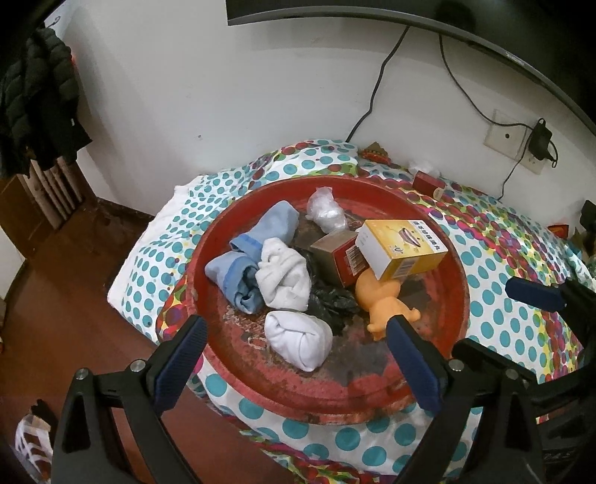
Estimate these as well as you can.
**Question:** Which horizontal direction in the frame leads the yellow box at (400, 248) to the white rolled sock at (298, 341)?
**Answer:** Left.

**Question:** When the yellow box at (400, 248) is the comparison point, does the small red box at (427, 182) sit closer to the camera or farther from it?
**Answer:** Farther.

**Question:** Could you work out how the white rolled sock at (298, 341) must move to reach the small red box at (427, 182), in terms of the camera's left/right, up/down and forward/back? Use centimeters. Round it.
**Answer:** 24 cm to the right / 20 cm up / 18 cm forward.

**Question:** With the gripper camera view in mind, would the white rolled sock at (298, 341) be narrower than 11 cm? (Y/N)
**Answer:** Y.

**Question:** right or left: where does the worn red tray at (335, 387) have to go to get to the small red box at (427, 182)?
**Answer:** Right.

